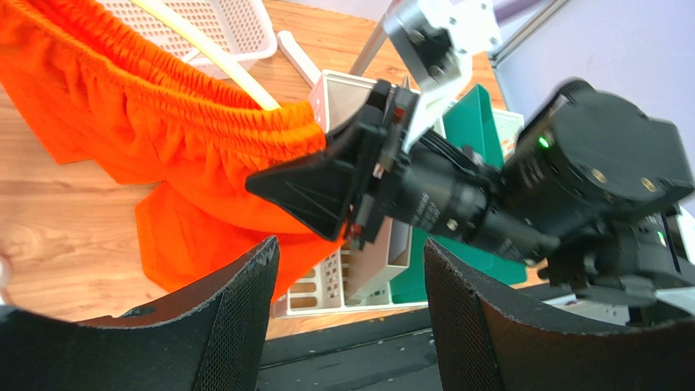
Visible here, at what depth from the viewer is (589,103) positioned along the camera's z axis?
0.523ft

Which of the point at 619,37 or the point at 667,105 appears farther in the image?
the point at 619,37

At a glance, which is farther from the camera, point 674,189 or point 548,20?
point 548,20

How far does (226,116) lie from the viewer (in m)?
0.223

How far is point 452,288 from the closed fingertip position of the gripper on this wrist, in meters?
0.055

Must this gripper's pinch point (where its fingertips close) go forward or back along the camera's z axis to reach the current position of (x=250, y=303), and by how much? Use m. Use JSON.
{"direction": "back", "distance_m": 0.041}

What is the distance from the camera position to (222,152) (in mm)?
258

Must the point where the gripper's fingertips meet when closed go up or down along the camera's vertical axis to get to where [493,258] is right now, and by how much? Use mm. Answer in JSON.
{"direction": "down", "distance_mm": 44}

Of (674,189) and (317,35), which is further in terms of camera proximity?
(317,35)

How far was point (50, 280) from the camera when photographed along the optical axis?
455 mm

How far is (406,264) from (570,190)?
0.620 ft

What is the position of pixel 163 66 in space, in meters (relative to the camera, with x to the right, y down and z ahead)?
(-0.134, -0.094, 0.247)

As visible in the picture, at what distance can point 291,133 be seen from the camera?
22.0 cm

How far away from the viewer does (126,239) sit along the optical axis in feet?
1.660

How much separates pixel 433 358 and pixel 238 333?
0.621m

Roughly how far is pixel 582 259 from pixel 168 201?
48.0 centimetres

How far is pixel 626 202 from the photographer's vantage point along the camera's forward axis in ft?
0.476

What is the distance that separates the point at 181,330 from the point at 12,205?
58.3 cm

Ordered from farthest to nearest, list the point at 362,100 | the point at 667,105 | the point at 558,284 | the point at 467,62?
the point at 667,105
the point at 362,100
the point at 558,284
the point at 467,62

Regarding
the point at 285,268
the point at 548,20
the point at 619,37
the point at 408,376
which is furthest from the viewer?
the point at 548,20

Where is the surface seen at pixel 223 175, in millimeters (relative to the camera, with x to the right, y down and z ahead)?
(-103, -19, 283)

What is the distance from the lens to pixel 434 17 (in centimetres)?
15.2

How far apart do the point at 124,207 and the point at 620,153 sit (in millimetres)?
586

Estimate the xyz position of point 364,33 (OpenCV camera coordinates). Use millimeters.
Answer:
(29, -406, 864)

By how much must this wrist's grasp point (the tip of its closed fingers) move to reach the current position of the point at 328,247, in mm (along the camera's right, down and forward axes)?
(-18, 19, 131)

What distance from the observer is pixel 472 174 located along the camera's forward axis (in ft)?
0.706

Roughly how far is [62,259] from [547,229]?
0.572 metres
